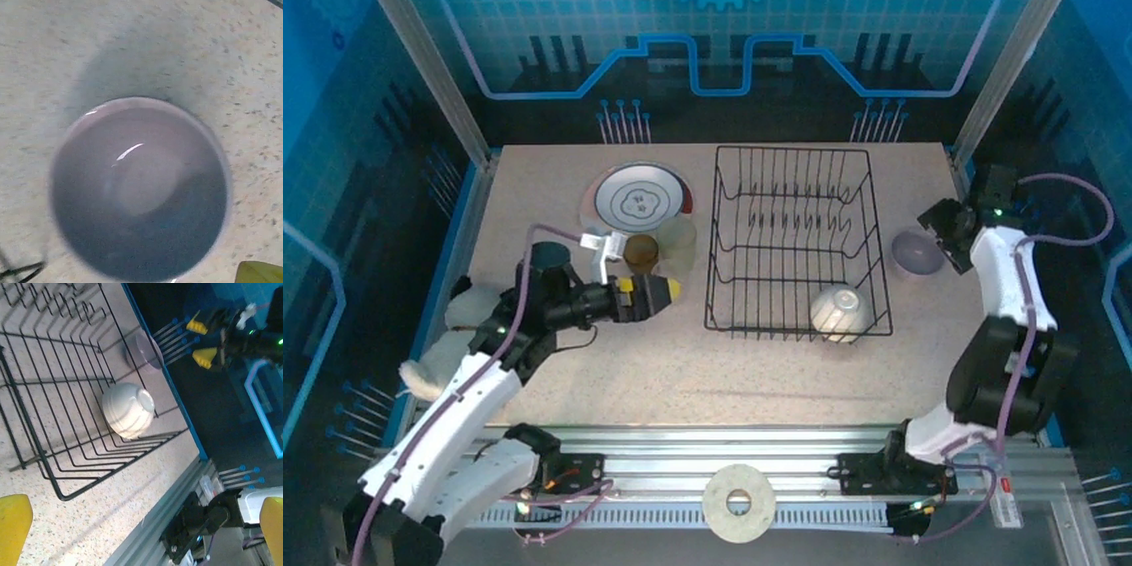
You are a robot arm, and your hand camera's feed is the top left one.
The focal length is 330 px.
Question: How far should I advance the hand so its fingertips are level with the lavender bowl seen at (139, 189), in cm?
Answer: Still 15.4 centimeters.

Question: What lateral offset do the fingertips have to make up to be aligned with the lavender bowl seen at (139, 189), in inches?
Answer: Looks like 1.1 inches right.

